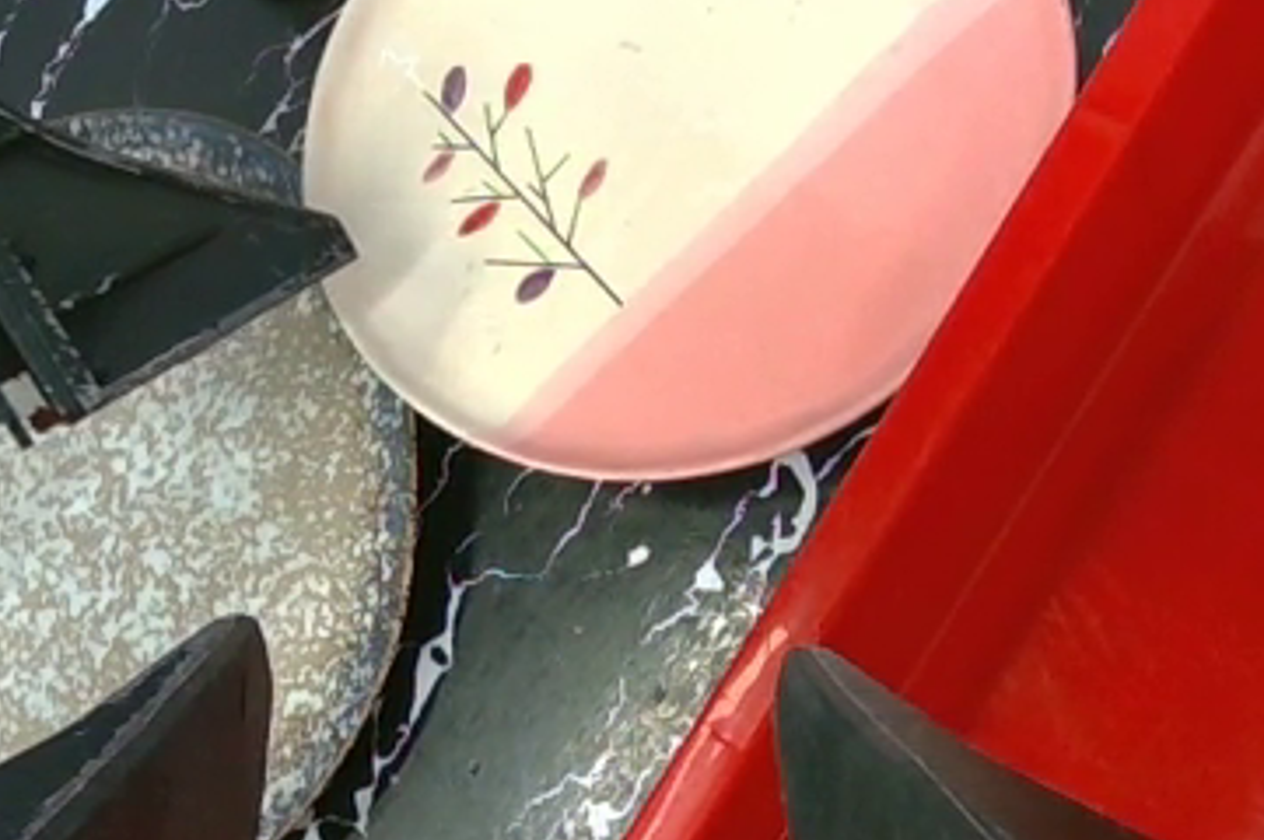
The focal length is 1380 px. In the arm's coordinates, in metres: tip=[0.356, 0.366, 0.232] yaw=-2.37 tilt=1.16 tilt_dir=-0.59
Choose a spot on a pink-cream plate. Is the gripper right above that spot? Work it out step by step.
Pink-cream plate: at (691, 96)
Where the gripper would land: (880, 768)
Error right in the image ≈ -0.033 m
Error up in the image ≈ 0.178 m
Image right, in the arm's axes = (cos(yaw), sin(yaw)) = (cos(-2.37), sin(-2.37)) = (-0.717, -0.697)
Image up, in the arm's axes = (-sin(yaw), cos(yaw)) = (0.697, -0.717)
Move = error right × image right + error up × image up = -0.033 × (-0.717, -0.697) + 0.178 × (0.697, -0.717) = (0.148, -0.105) m
Goal = tip + move = (0.356, 0.366) + (0.148, -0.105) = (0.504, 0.261) m
Distance to move = √(0.148² + (-0.105)²) = 0.181 m
Lined up (within 0.02 m)? 0.181 ≥ 0.02, so no
